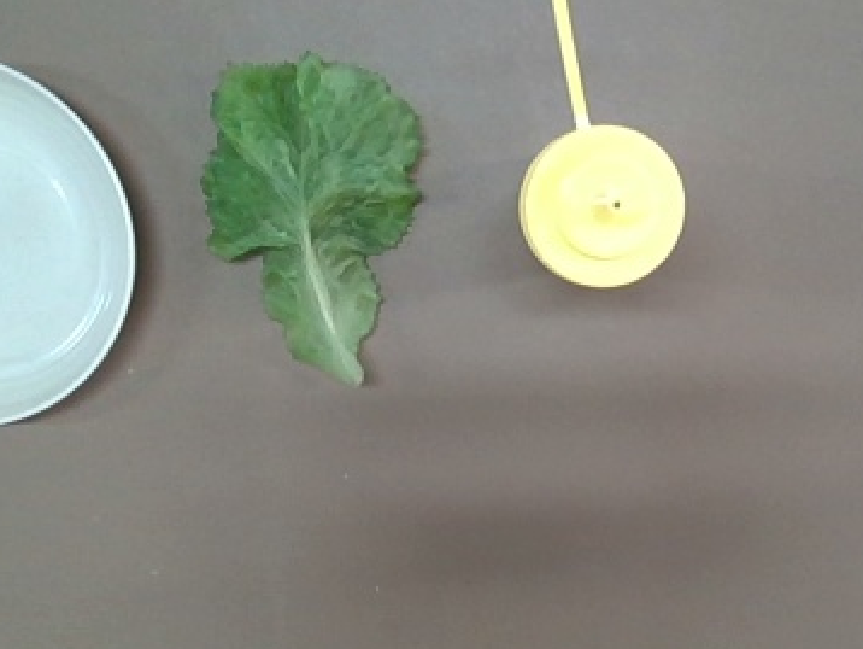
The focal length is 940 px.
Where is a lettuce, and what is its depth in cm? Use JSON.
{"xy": [316, 199], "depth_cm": 49.4}
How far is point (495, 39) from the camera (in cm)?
49.9
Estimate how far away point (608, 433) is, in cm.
53.6
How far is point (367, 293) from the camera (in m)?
0.52
